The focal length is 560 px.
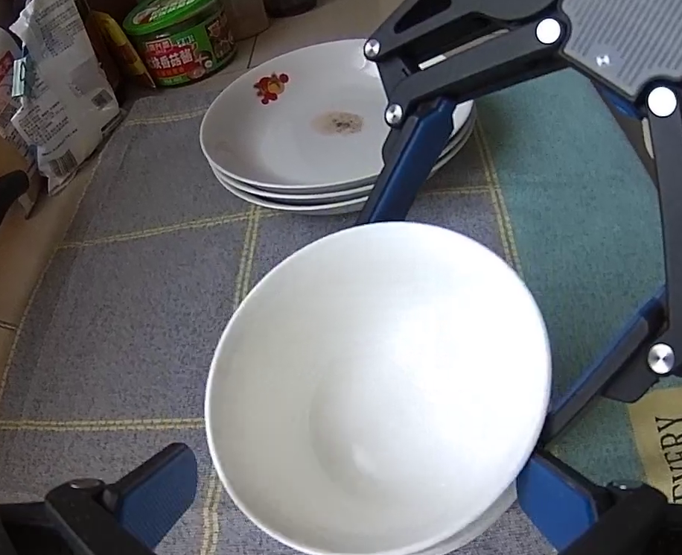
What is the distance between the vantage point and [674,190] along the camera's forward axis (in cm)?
11.2

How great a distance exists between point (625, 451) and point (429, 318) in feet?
0.40

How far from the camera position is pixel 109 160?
1.448 feet

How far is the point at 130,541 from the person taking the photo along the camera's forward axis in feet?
0.25

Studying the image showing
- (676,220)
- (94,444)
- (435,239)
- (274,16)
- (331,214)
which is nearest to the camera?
(676,220)

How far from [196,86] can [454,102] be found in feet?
1.32

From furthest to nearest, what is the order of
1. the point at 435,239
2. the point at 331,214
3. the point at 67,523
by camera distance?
the point at 331,214, the point at 435,239, the point at 67,523

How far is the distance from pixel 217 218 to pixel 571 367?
24.1 cm

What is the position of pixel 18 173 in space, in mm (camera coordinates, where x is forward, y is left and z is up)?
(349, 233, 79)

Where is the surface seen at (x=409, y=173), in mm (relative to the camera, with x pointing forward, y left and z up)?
(184, -23, 35)

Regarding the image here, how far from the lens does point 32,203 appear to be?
430 mm

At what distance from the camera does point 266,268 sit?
0.33 meters

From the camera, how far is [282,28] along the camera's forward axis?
1.839 feet

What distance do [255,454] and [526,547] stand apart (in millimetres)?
124

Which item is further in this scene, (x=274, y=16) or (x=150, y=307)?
(x=274, y=16)

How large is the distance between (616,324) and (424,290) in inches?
5.40

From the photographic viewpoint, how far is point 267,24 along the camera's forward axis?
56.4 cm

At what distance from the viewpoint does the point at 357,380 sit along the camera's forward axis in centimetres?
18.9

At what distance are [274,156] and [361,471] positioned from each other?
25.7cm

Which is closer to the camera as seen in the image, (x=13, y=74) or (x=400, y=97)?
(x=400, y=97)

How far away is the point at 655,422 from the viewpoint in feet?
0.73

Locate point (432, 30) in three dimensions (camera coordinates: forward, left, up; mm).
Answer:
(164, -28, 79)
